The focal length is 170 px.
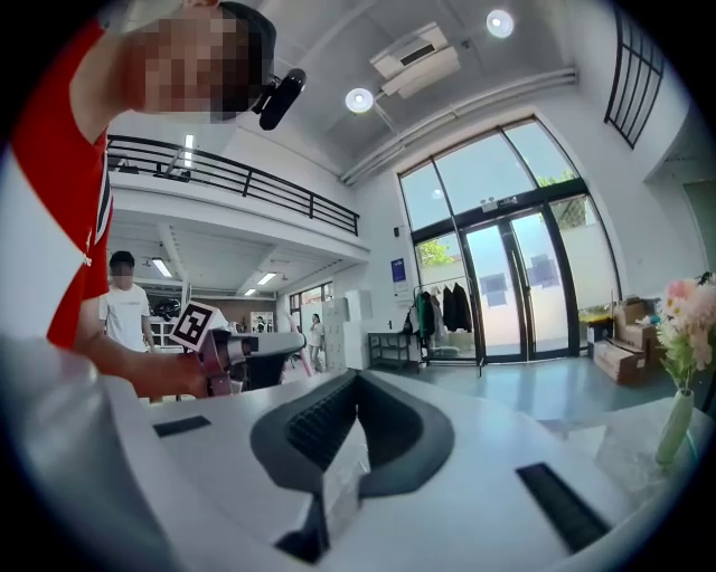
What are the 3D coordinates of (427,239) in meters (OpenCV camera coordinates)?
(1.393, -0.955, 3.282)

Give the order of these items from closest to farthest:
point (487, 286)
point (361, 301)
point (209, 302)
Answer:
point (487, 286) < point (361, 301) < point (209, 302)

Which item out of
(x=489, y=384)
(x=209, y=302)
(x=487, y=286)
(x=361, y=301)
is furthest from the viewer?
(x=209, y=302)

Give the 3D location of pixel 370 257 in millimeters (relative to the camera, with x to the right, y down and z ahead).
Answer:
(240, -653, 3842)

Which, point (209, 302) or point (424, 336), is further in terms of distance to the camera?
point (209, 302)

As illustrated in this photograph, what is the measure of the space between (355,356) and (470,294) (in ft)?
8.295

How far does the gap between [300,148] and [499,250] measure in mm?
4768

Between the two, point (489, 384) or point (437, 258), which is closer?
point (489, 384)

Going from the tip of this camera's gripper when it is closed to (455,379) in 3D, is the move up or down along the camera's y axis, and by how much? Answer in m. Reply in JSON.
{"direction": "down", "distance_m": 1.323}

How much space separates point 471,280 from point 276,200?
3.830 meters

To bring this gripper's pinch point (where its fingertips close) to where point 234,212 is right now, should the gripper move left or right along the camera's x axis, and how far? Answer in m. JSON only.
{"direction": "left", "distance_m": 1.824}

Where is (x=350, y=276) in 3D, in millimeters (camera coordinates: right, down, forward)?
(-245, -234, 4234)

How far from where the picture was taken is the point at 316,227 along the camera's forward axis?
2.956 metres

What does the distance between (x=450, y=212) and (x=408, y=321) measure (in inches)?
89.12

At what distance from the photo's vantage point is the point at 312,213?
125.01 inches

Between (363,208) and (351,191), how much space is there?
2.534 feet

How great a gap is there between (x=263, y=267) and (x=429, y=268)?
3.821 m

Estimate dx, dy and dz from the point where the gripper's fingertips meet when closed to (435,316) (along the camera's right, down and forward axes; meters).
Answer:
(1.224, 0.449, 2.465)

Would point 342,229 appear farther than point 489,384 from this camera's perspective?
Yes

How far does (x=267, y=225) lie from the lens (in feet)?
7.786

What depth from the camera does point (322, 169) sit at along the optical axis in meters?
3.839

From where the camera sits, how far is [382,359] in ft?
10.620

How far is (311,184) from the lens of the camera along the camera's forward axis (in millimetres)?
3461

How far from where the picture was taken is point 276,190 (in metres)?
2.837

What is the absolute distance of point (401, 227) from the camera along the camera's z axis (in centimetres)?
336.5

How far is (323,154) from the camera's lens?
146.29 inches

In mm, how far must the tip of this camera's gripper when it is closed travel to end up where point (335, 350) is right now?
4104
